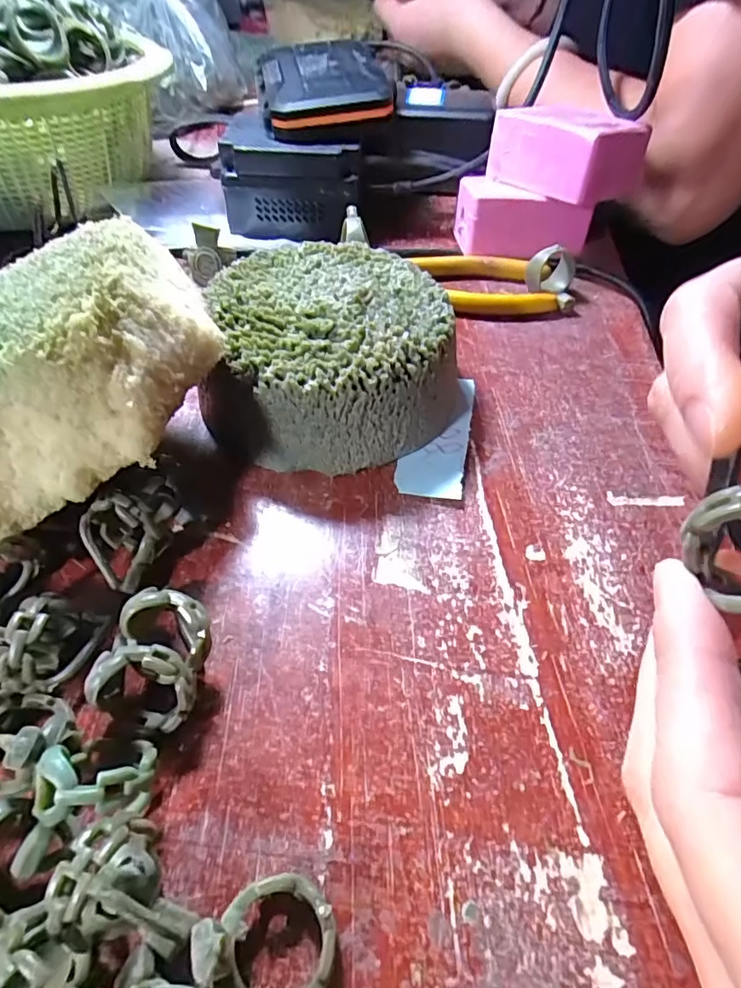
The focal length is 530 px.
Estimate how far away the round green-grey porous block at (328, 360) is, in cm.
22.0
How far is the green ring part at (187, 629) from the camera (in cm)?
15.2
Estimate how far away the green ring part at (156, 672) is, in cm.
14.2
